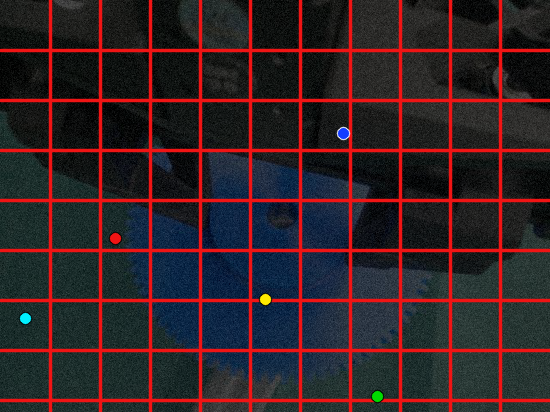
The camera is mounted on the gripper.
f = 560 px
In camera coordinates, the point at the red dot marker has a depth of 28.9 cm.
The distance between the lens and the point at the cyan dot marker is 28.0 cm.
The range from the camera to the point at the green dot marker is 26.3 cm.
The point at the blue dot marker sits 9.6 cm from the camera.
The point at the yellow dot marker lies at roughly 17.7 cm from the camera.
